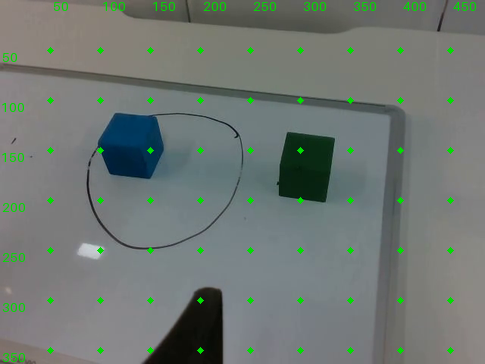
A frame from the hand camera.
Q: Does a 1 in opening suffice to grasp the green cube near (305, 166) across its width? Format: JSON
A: {"estimate": false}
